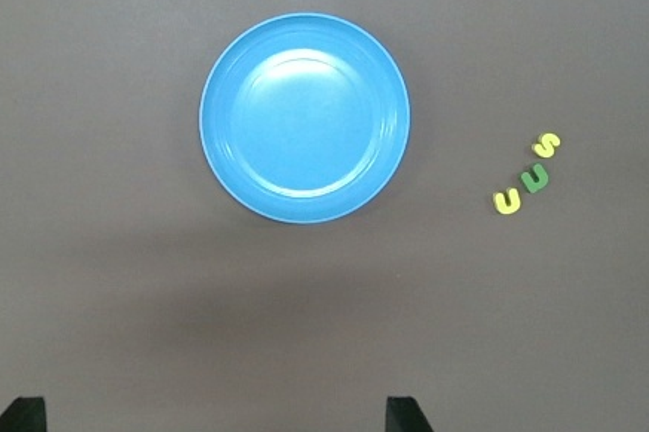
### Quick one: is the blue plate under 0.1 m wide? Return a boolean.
False

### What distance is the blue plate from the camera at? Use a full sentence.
The blue plate has a depth from the camera of 0.559 m.

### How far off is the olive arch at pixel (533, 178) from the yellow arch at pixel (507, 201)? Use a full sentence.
The vector from the yellow arch at pixel (507, 201) to the olive arch at pixel (533, 178) has a length of 0.034 m.

